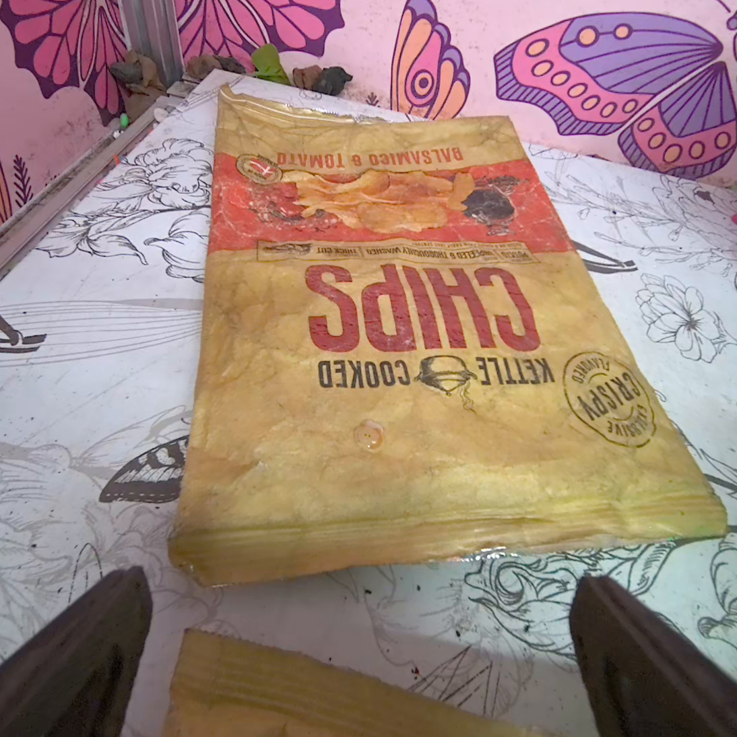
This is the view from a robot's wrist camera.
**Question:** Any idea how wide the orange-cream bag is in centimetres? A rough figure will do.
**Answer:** 20

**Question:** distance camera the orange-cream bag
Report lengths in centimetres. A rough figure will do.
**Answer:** 18

